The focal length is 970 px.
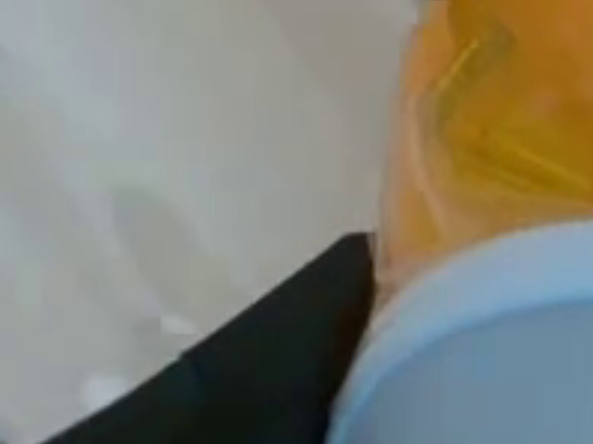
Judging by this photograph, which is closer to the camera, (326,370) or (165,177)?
(326,370)

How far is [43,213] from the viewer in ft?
0.96

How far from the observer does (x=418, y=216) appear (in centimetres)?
8.4

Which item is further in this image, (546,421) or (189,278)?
(189,278)

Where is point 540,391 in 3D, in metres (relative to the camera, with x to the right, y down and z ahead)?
(0.018, 0.013, 0.071)

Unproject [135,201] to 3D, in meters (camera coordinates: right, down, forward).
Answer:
(-0.043, -0.007, 0.282)

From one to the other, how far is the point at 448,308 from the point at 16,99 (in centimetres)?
22.3

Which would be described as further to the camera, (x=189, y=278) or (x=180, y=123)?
(x=189, y=278)

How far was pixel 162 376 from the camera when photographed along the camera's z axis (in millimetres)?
75

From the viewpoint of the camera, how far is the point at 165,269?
293mm

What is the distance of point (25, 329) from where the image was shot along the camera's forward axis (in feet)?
1.04

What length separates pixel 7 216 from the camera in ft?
0.97

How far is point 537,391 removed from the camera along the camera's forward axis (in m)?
0.07

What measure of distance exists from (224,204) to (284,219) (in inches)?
0.66

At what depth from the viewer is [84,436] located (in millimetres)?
68

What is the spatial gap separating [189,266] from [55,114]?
5.6cm
